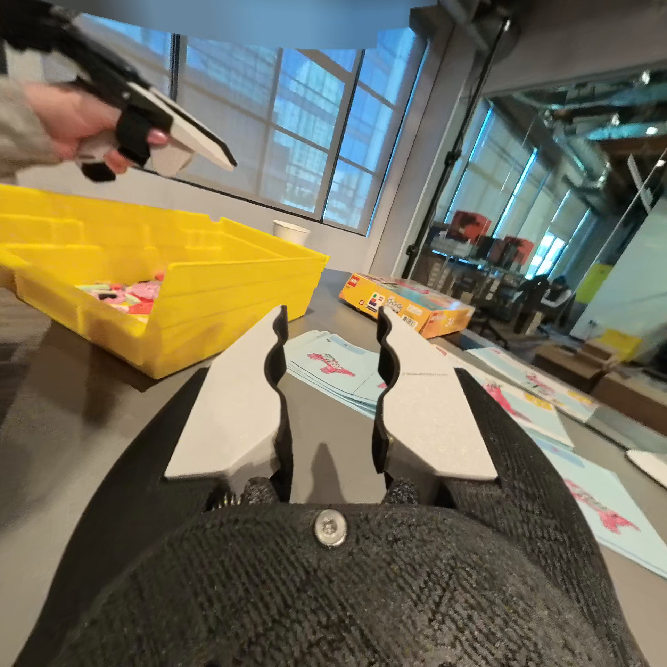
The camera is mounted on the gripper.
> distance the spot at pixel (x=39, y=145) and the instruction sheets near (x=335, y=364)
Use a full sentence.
As the crow flies, the spot at pixel (x=39, y=145) to the instruction sheets near (x=335, y=364) is 13.5 inches.
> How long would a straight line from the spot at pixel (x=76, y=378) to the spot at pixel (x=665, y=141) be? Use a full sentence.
Measured in 3D, the distance from the spot at pixel (x=76, y=378) to the spot at pixel (x=665, y=141) is 243.0 inches.
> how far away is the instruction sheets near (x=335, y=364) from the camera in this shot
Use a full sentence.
The instruction sheets near (x=335, y=364) lie at roughly 13.3 inches from the camera.
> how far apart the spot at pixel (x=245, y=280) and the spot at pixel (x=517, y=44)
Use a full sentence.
A straight line from the spot at pixel (x=245, y=280) to the spot at pixel (x=517, y=44) would be 153.4 inches long.
